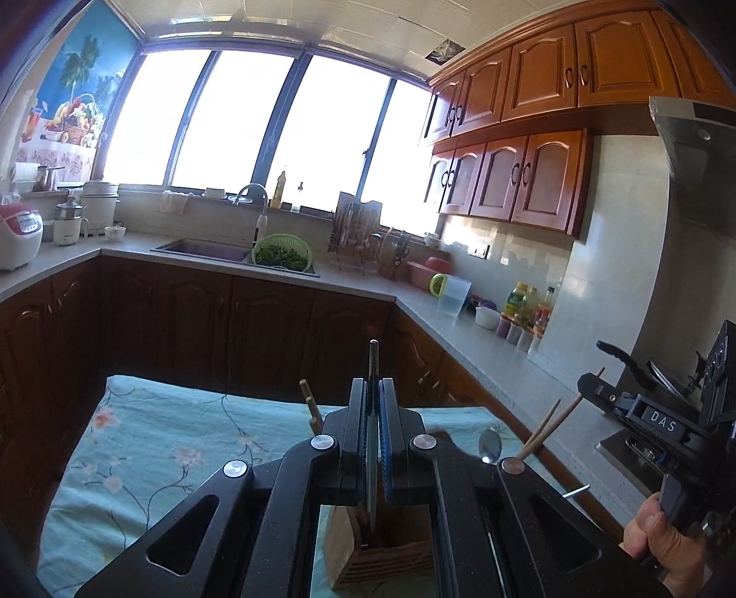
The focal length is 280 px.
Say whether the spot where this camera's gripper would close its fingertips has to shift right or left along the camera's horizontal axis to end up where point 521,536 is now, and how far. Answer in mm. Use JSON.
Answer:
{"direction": "right", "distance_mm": 33}

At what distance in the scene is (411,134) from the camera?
5.669 ft

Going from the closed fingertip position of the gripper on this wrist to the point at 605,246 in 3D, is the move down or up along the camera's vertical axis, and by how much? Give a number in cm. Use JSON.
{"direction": "up", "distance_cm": 25.9}

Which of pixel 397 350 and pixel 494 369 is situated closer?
pixel 494 369

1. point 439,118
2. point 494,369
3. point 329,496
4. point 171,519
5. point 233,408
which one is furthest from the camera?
point 439,118

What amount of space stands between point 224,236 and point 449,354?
139.7cm

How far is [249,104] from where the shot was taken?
131.7 cm

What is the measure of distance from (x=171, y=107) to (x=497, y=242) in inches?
90.02

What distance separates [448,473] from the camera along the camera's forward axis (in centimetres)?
6.4

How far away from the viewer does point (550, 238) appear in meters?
1.11

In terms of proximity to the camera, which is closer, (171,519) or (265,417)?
(171,519)

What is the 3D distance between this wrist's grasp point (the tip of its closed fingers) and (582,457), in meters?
0.45

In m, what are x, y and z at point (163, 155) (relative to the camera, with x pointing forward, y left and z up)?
(1.290, 1.347, 1.039)

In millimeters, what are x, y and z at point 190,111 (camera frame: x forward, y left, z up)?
(1218, 1158, 1313)

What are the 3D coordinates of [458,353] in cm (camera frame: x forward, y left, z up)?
(78.2, -25.0, -10.9)

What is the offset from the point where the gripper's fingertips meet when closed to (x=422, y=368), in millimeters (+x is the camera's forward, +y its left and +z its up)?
(864, -183, -153)

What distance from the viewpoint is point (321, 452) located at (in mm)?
72

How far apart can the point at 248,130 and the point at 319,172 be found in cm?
55.3

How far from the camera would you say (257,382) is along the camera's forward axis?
1197 mm

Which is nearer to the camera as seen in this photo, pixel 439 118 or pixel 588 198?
pixel 588 198

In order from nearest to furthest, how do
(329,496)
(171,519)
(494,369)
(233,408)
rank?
(171,519), (329,496), (233,408), (494,369)

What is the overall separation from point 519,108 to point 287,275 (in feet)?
4.10

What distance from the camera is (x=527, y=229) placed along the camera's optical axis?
125.6cm

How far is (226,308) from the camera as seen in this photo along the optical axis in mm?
1074

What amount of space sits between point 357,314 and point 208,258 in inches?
27.33

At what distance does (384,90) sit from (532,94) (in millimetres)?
1149

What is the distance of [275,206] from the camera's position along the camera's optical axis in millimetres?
1524
